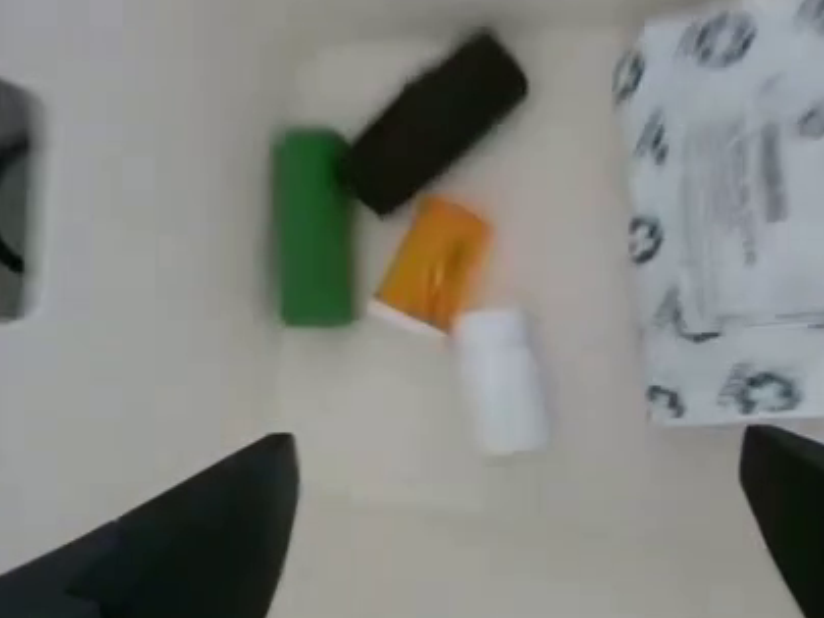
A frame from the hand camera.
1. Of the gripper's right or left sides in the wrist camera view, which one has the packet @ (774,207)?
Right
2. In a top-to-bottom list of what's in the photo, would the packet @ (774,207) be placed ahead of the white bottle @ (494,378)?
Yes
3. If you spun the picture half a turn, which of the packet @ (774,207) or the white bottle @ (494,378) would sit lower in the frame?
The packet
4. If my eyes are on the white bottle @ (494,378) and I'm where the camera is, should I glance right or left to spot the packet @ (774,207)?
Right
